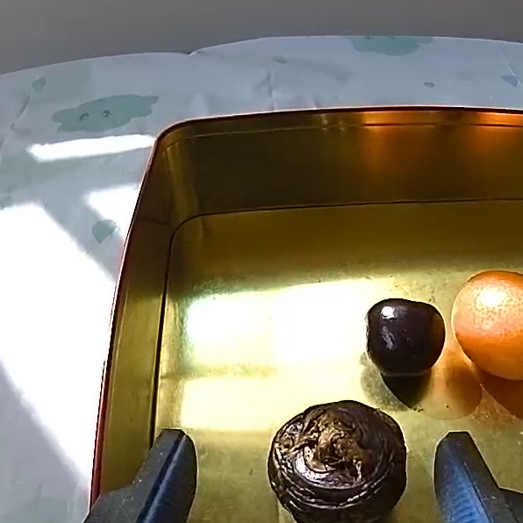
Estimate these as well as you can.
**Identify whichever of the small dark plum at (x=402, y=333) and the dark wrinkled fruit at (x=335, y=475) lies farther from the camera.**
small dark plum

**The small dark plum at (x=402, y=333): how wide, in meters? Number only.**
0.026

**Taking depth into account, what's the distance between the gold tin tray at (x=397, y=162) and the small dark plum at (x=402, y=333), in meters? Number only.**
0.088

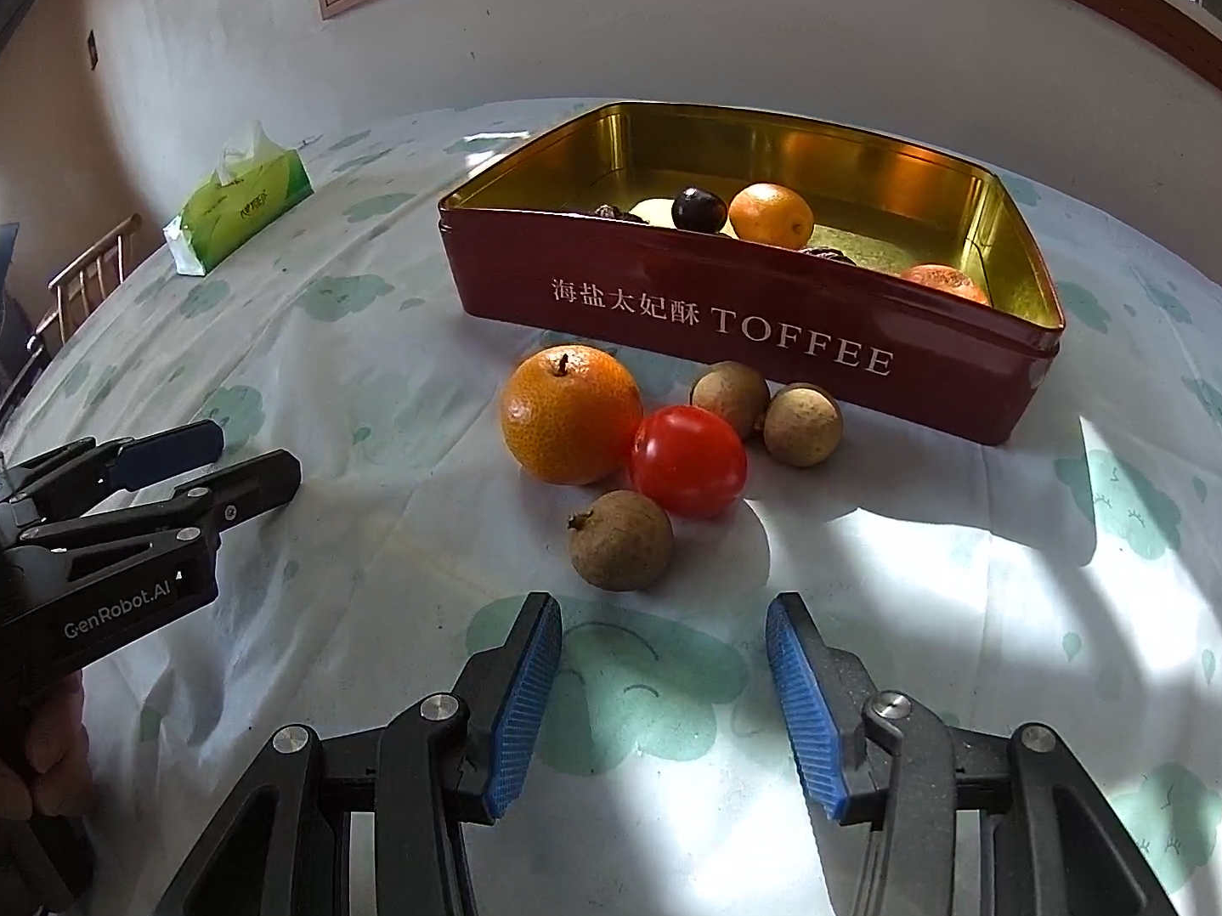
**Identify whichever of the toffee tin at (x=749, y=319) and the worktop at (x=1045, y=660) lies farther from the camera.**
toffee tin

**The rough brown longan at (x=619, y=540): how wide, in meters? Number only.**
0.025

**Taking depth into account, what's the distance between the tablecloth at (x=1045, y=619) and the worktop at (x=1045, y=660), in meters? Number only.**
0.013

